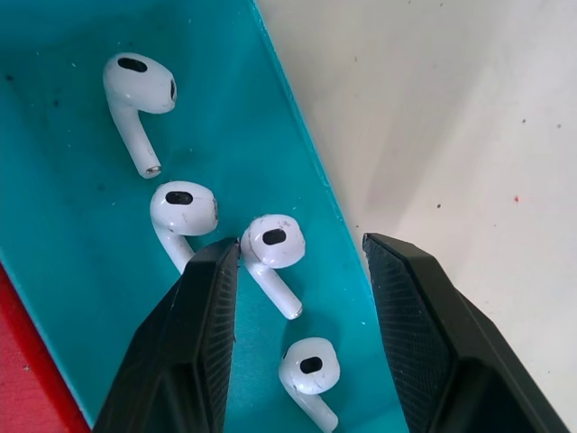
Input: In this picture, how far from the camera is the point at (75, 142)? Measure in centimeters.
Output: 10.5 cm
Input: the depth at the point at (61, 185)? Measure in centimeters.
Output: 10.5 cm
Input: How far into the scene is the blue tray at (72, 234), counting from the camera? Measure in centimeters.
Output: 10.3 cm
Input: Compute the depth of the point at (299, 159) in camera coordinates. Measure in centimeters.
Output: 11.3 cm
